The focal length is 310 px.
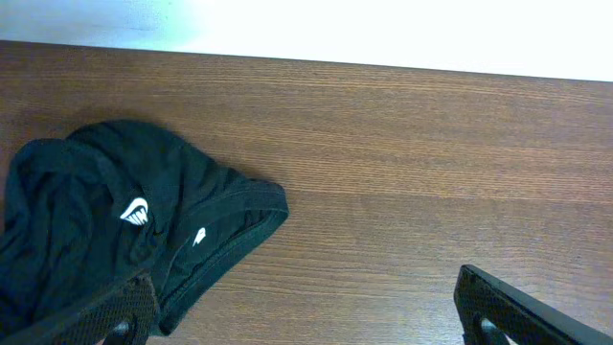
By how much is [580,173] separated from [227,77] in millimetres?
411

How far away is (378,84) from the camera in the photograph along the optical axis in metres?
0.35

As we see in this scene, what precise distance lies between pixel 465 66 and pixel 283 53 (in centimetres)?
20.6

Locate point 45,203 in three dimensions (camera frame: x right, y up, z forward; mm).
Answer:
(-237, -28, 278)

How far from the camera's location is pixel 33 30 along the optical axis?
31.7 centimetres

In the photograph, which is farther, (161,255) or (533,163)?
(533,163)

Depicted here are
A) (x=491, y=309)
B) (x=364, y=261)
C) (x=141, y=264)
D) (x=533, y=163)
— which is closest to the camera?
(x=491, y=309)

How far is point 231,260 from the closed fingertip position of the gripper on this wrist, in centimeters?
22.5

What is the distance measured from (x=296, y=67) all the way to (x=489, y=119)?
22.7 centimetres

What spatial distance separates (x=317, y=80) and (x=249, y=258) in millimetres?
204

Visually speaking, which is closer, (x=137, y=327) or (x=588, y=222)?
(x=137, y=327)

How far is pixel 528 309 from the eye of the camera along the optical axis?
0.07 meters

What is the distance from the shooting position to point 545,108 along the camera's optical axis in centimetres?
35.7

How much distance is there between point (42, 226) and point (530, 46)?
49.9 cm

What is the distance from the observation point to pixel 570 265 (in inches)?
13.00

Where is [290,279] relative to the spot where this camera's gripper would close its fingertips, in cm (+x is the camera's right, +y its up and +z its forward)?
(-1.6, -7.3, 21.6)

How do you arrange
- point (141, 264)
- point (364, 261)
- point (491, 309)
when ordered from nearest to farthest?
point (491, 309) < point (141, 264) < point (364, 261)

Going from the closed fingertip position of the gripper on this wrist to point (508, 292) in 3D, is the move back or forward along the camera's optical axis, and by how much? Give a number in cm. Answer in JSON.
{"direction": "back", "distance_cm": 2.2}

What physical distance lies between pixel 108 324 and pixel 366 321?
0.28m

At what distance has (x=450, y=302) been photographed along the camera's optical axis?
12.47 inches

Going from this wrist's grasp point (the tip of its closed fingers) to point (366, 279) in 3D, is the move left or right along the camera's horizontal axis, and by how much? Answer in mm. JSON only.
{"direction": "right", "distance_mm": 61}

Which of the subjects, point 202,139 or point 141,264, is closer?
point 141,264

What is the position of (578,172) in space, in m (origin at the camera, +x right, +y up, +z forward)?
(0.307, 0.000, 0.347)

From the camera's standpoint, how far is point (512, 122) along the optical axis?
0.35 meters

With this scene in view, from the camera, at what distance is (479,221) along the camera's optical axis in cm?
33.1

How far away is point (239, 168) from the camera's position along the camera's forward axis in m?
0.33

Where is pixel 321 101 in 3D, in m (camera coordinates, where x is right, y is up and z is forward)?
(0.015, 0.079, 0.343)
